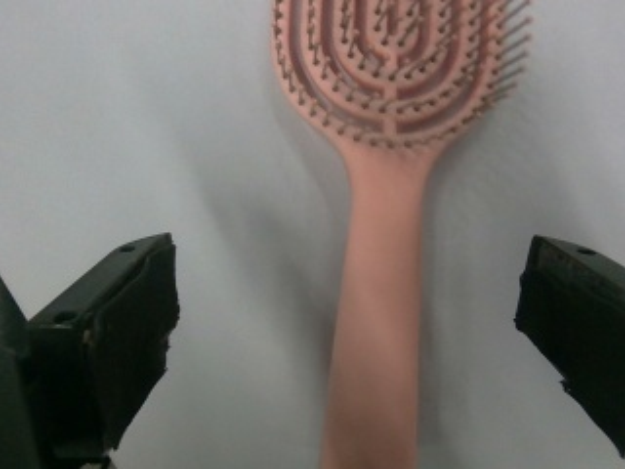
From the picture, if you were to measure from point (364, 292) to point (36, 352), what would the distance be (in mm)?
82

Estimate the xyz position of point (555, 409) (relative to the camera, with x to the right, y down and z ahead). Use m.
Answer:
(0.085, 0.061, 0.149)

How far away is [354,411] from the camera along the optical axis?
4.84 inches

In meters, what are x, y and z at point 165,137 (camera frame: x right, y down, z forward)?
(-0.049, -0.032, 0.139)

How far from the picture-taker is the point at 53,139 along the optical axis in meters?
0.138

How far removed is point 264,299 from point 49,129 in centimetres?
9.1

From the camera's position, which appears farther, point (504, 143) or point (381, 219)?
point (504, 143)

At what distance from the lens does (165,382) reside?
0.480ft

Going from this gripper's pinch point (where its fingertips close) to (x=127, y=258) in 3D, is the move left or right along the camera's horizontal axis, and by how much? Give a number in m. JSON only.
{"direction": "left", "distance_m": 0.043}

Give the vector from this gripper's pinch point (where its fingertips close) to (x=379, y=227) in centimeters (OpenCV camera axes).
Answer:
(1.2, -0.8, 0.8)

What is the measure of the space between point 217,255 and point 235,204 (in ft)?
0.060

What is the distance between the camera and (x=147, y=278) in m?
0.082

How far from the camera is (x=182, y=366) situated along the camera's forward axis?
0.146 meters

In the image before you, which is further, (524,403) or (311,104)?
(524,403)

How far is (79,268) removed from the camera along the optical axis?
0.142 meters

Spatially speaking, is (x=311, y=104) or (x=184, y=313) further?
(x=184, y=313)

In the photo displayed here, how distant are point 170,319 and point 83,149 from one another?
0.079 m

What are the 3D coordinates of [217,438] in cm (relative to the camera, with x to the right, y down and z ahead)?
(-3.3, 7.2, 14.8)

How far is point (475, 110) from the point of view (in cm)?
12.2

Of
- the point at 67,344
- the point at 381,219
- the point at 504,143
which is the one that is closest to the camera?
the point at 67,344

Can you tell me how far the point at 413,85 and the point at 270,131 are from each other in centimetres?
4.7

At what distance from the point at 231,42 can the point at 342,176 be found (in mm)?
56

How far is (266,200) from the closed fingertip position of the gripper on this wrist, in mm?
40

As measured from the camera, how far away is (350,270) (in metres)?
0.122

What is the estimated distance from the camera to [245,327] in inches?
5.70

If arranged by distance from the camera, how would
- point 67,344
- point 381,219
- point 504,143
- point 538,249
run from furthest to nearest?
1. point 504,143
2. point 381,219
3. point 538,249
4. point 67,344

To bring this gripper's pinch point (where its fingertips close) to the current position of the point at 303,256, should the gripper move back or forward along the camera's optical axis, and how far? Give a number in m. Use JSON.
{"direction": "forward", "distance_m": 0.030}
